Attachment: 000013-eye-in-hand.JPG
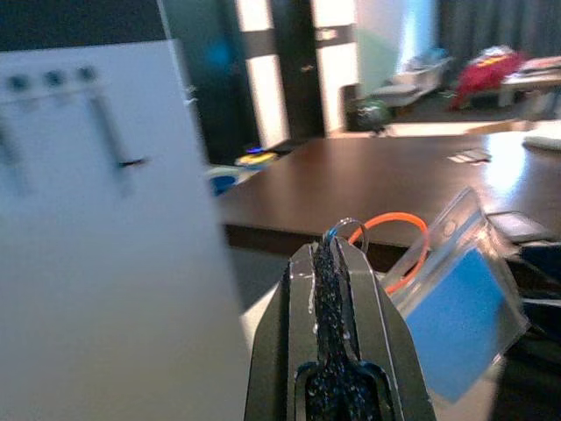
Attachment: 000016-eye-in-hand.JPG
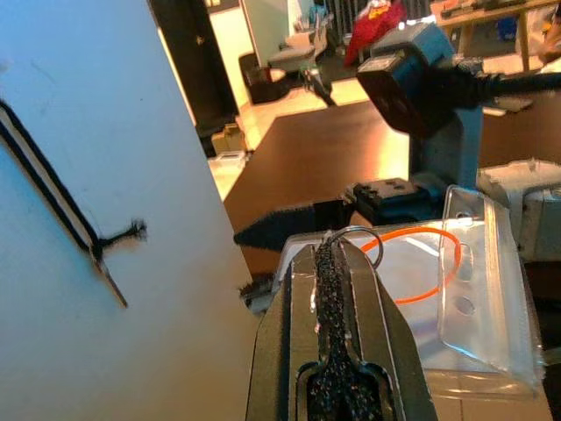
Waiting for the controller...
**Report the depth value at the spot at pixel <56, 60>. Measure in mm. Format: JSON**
{"estimate_mm": 206}

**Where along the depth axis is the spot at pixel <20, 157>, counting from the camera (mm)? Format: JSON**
{"estimate_mm": 183}

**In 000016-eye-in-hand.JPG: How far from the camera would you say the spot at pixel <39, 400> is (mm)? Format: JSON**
{"estimate_mm": 192}

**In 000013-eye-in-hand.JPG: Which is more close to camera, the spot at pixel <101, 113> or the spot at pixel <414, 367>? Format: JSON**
{"estimate": "spot at pixel <414, 367>"}

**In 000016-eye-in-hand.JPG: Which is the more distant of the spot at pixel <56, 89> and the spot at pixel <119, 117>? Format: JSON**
{"estimate": "spot at pixel <119, 117>"}

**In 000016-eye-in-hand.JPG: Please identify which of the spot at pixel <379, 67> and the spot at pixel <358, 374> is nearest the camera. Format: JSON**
{"estimate": "spot at pixel <358, 374>"}

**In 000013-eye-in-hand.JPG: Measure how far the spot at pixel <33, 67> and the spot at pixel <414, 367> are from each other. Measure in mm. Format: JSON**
{"estimate_mm": 442}

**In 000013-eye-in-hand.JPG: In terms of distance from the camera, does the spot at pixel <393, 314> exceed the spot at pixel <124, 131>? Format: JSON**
{"estimate": false}

